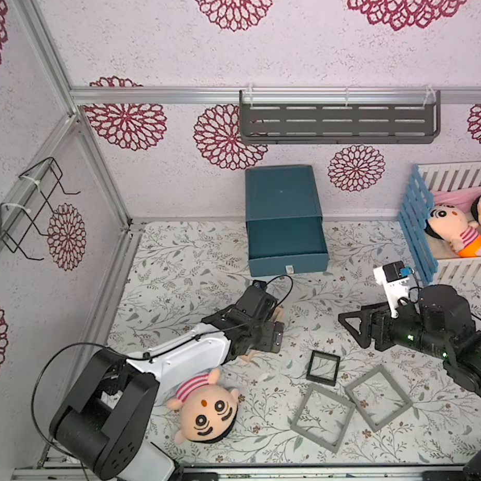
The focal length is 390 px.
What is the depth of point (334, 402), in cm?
87.3
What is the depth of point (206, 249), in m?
1.170
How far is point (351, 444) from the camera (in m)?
0.816
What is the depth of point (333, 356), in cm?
93.4
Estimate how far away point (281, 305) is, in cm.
104.2
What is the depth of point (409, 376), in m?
0.911
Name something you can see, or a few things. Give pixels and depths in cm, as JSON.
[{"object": "black brooch box", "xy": [323, 367], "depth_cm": 93.0}, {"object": "large plush doll head", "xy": [208, 415], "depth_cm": 76.7}, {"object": "blue white toy crib", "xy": [460, 221], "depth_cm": 103.8}, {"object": "plush doll orange pants", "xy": [448, 223], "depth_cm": 104.9}]
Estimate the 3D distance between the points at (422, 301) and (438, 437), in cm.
43.4
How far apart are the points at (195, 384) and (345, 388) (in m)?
0.339
